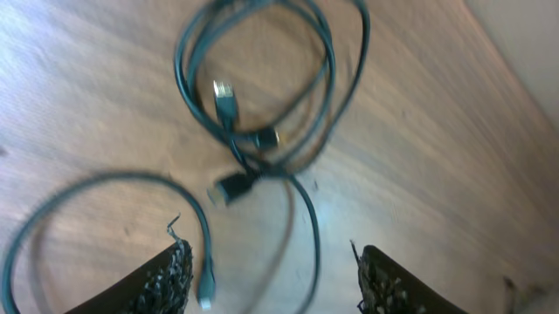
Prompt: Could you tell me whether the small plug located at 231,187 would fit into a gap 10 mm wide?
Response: no

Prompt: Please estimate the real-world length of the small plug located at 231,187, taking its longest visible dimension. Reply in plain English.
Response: Best guess, 39 mm.

